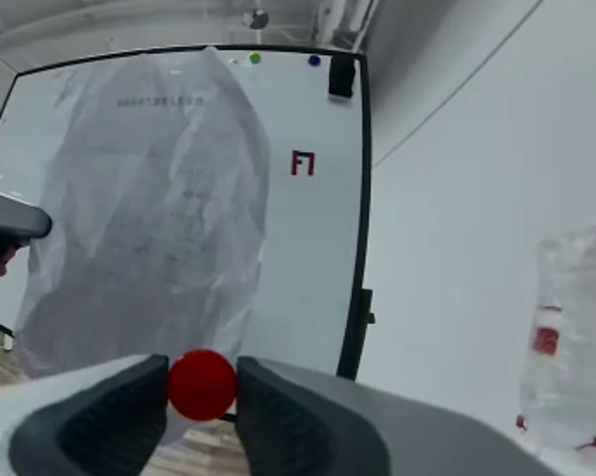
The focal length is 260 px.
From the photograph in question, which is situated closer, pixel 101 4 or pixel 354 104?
pixel 354 104

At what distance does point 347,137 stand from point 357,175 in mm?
92

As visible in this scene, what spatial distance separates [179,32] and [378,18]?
1.960 m

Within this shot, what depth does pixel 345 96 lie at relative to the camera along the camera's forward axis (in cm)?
58.2

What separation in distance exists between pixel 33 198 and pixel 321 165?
0.779 m

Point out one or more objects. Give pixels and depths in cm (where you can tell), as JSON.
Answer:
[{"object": "small round red magnet", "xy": [205, 383], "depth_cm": 9.7}, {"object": "whiteboard", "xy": [316, 239], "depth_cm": 55.8}, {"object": "crumpled paper", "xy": [153, 220]}]

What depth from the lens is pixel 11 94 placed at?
0.488m

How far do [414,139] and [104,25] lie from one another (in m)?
3.175

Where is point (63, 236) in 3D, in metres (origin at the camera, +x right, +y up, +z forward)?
(-0.187, 0.000, 0.156)

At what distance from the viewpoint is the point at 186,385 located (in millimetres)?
95

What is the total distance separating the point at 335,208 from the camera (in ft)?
1.877

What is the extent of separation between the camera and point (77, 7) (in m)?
1.515

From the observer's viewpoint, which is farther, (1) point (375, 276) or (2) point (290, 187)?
(1) point (375, 276)

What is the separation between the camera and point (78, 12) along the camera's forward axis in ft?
4.924

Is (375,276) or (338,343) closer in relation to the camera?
(338,343)

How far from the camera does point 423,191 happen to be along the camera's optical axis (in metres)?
1.637

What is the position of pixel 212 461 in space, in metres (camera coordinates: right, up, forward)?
(-0.404, -1.364, 1.268)

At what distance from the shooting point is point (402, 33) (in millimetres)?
1853
